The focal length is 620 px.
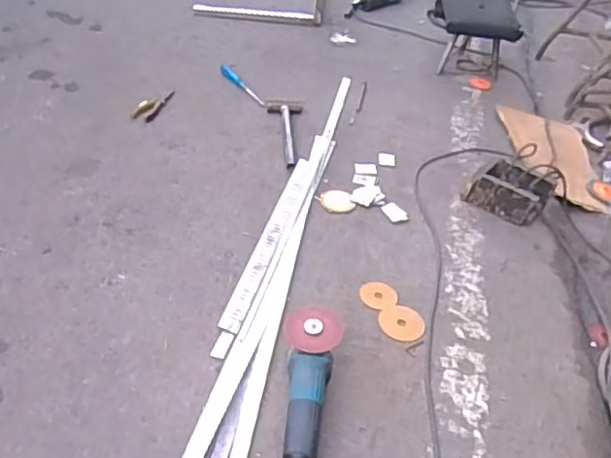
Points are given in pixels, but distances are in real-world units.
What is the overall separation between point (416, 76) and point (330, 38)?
311 millimetres

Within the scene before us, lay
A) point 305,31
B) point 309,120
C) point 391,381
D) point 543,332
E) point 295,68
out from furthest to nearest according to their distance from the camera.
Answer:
point 305,31
point 295,68
point 309,120
point 543,332
point 391,381

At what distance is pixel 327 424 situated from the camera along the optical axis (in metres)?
0.975

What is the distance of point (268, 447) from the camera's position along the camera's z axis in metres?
0.929

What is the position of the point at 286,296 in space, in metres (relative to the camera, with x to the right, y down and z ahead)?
(-0.040, 0.128, 1.168)

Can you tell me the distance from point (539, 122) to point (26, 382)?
1466 millimetres

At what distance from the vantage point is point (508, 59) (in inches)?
79.97

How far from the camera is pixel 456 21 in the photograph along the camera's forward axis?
176.1 cm

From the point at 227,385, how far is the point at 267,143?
0.698 m

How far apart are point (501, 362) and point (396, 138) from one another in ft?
2.248

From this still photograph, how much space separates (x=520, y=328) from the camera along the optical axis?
116.9 centimetres

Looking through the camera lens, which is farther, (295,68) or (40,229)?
(295,68)

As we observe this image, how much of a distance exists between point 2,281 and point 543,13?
201.9 centimetres

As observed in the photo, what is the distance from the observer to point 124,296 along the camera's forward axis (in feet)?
3.665

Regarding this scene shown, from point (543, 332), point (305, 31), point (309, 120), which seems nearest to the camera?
point (543, 332)

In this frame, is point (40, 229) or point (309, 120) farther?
point (309, 120)

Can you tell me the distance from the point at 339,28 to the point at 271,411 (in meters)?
1.418

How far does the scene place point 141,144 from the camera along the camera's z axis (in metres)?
1.477

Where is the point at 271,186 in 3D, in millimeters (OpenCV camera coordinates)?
(-80, -96, 1399)

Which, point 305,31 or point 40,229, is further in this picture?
point 305,31

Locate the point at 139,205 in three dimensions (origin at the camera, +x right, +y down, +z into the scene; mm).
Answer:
(-363, -52, 1313)

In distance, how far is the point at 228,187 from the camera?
139.0 cm

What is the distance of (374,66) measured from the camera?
1.858 metres
